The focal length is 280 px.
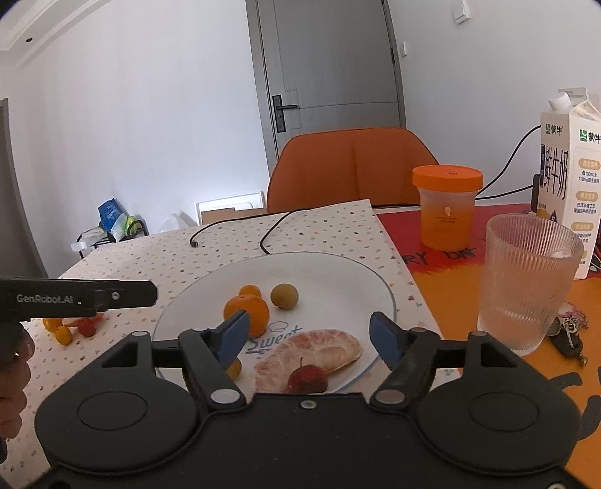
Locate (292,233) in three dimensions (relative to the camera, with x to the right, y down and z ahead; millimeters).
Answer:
(-27, -26, 463)

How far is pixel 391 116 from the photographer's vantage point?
1.541 meters

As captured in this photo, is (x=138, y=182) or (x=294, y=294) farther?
(x=138, y=182)

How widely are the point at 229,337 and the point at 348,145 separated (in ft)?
2.386

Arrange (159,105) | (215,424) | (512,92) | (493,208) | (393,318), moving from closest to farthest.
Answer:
(215,424), (393,318), (493,208), (512,92), (159,105)

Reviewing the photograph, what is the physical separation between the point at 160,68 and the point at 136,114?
357 millimetres

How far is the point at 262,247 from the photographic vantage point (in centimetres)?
41.3

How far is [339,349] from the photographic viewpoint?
0.195 metres

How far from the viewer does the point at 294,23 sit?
1296 millimetres

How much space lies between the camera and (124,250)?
52.6cm

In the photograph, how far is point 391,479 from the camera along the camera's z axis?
33mm

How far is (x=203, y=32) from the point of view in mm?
1303

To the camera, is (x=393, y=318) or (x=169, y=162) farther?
(x=169, y=162)

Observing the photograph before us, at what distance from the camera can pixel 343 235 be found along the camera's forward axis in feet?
1.445

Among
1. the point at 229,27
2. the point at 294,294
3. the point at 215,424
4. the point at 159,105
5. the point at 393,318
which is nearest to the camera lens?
the point at 215,424

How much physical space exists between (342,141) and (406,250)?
0.477 m

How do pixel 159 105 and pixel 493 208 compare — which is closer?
pixel 493 208

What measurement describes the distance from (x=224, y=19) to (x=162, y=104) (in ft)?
2.291

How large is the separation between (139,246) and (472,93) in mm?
1142

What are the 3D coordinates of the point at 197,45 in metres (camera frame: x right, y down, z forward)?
(-0.712, -1.300, 1.339)

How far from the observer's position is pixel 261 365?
7.33 inches

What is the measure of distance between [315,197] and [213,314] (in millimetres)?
508

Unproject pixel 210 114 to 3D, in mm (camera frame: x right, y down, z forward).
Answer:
(-619, -844, 1544)
